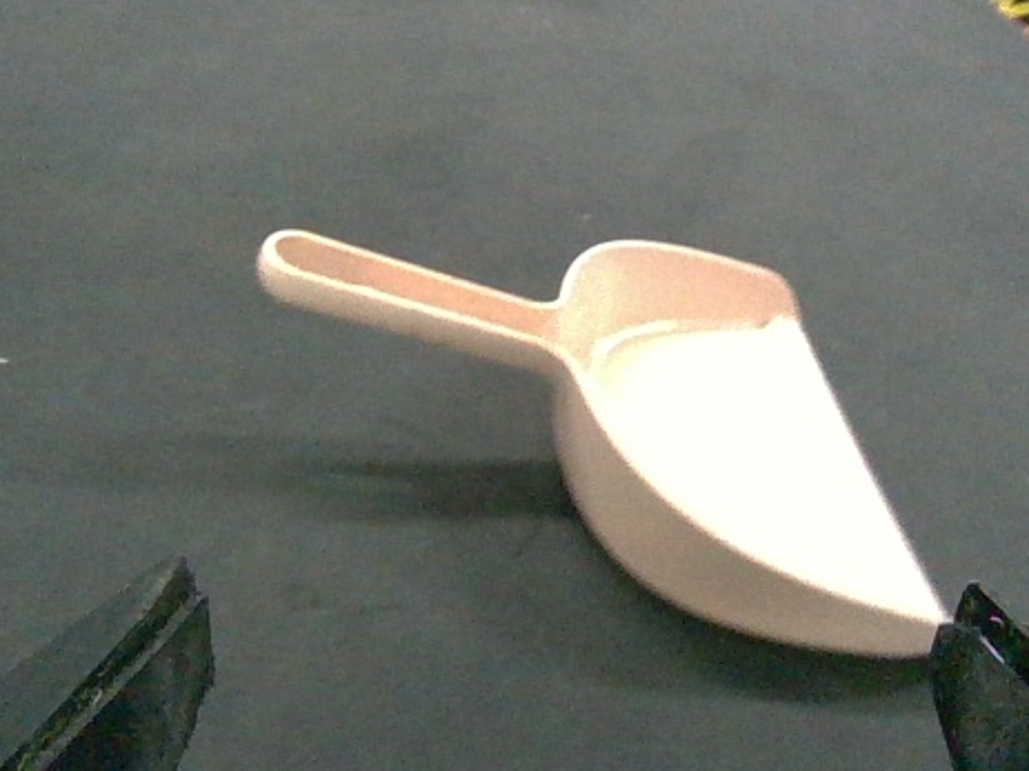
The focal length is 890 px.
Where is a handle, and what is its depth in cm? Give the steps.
Position in the image: (307, 272)
Edges: (258, 255), (551, 344)
Size in the image = √((551 - 258)² + (344 - 255)²) = 306 px
Physical size ≈ 11.6 cm
Distance = focal length × physical size / size in the image = 890 × 11.6 / 306 = 33.7 cm
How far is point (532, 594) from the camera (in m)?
0.347
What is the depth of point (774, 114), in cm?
81.8
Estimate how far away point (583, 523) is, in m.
0.379
